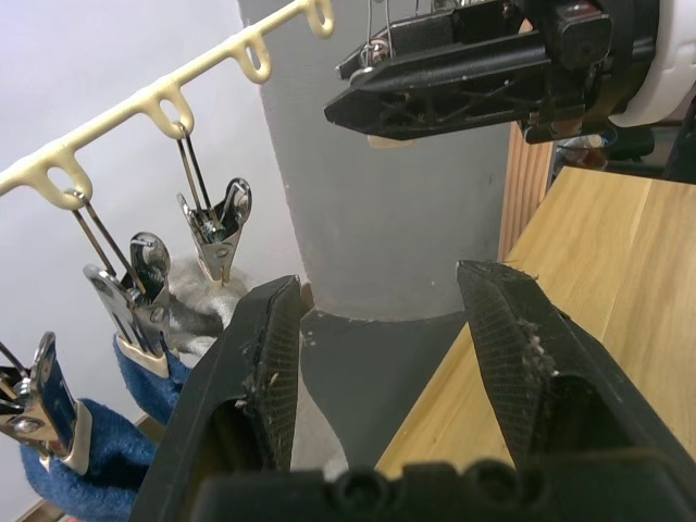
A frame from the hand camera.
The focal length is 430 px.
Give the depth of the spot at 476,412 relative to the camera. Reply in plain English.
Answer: Relative to the camera, the spot at 476,412 sits at a depth of 12.1 inches.
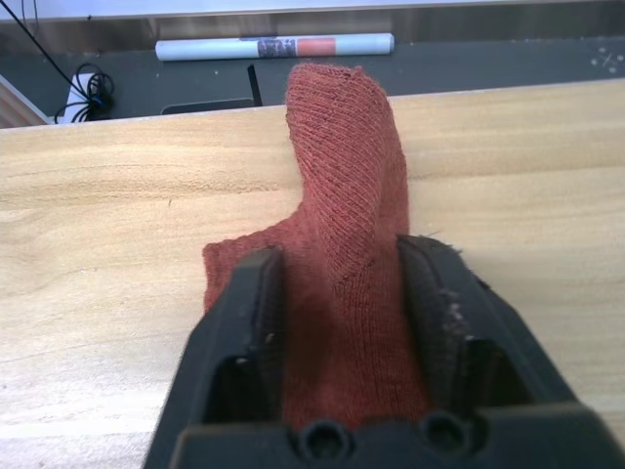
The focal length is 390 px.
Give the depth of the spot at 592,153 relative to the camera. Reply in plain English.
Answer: Relative to the camera, the spot at 592,153 sits at a depth of 5.3 inches.
